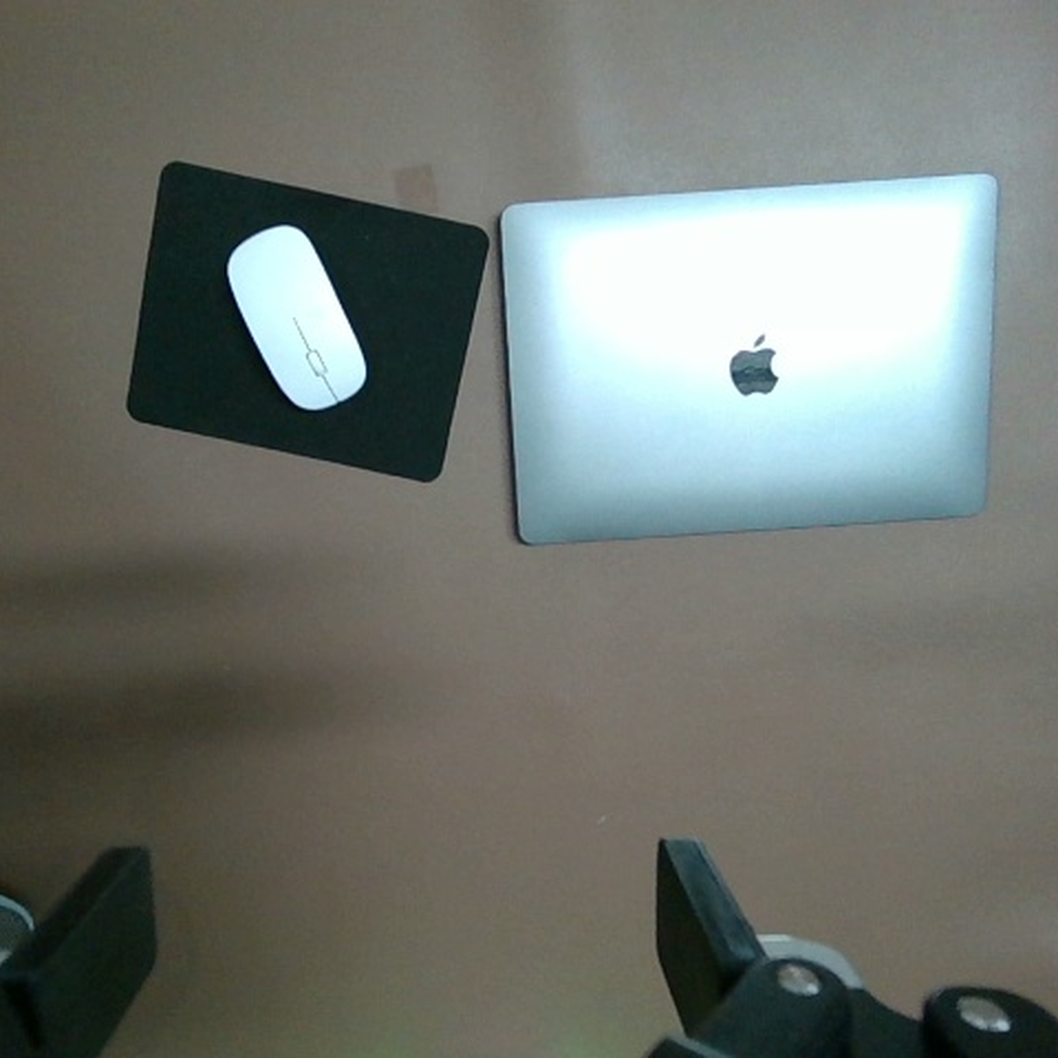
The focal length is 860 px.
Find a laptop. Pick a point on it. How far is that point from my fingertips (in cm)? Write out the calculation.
Where the fingertips would meet: pixel (409, 861), depth ≈ 16.4 cm
Laptop: pixel (761, 358), depth ≈ 53.4 cm
Ahead = object depth - fingertip depth = 53.4 - 16.4 = 37.0 cm
Right of the fingertips ≈ 19.7 cm
Down from the fingertips ≈ -17.5 cm
Total distance = √(ahead² + right² + down²) = √(37.0² + 19.7² + (-17.5)²) = 45.4 cm
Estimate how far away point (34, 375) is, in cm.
54.4
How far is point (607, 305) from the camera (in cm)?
52.8
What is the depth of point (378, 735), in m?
0.587
